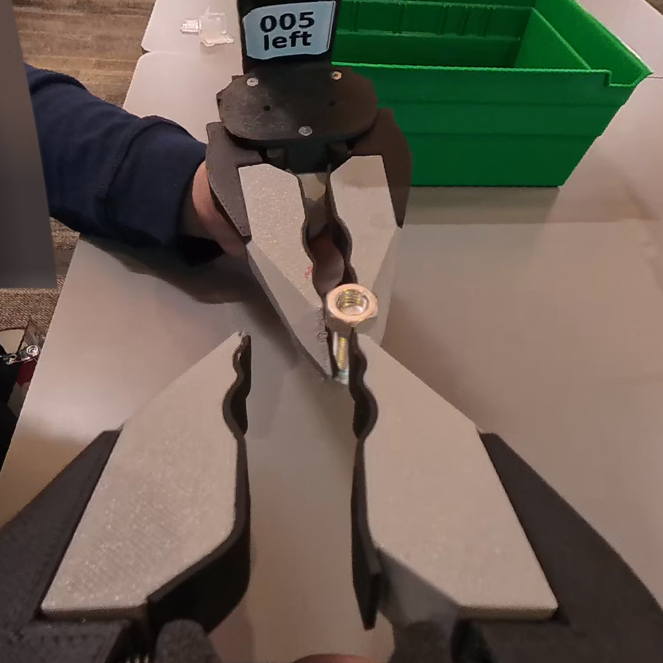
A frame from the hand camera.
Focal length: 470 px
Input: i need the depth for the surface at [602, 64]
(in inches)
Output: ~17 in
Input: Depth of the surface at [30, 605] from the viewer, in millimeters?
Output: ~57 mm
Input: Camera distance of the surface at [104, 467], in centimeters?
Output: ~8 cm
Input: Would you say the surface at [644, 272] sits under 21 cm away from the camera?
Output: no
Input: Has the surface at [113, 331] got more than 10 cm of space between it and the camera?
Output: yes
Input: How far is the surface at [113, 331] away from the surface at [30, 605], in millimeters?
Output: ~271 mm
